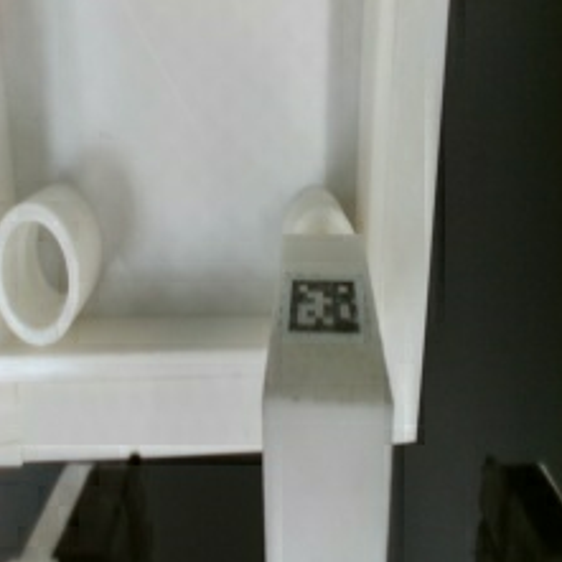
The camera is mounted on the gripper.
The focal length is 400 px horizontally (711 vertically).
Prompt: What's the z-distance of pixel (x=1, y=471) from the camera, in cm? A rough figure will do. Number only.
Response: 20

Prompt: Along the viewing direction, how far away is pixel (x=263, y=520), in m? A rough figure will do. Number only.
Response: 0.22

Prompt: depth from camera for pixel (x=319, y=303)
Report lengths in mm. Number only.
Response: 120

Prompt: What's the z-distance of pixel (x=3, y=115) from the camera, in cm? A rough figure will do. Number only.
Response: 17

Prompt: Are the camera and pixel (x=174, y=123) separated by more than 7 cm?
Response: yes

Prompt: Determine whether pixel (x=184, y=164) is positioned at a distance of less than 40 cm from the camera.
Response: yes

